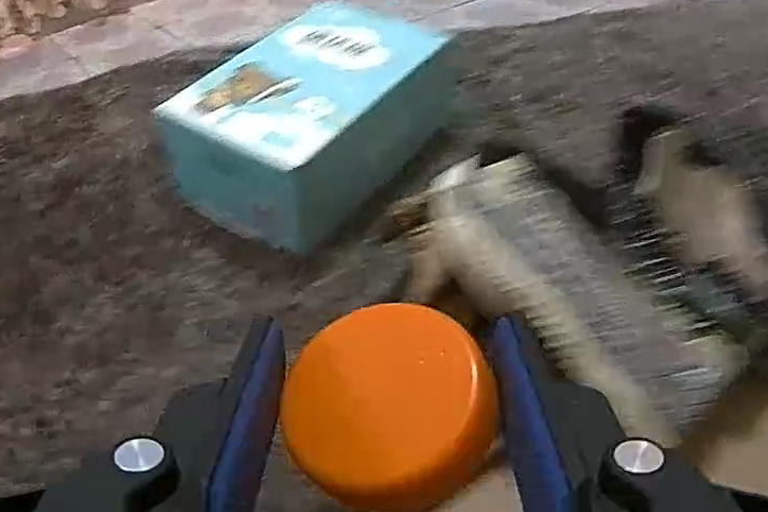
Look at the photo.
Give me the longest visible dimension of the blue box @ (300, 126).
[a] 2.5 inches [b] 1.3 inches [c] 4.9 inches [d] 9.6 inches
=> [c]
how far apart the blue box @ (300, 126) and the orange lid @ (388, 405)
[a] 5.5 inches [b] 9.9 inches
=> [a]
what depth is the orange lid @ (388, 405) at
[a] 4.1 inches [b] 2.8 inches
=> [a]
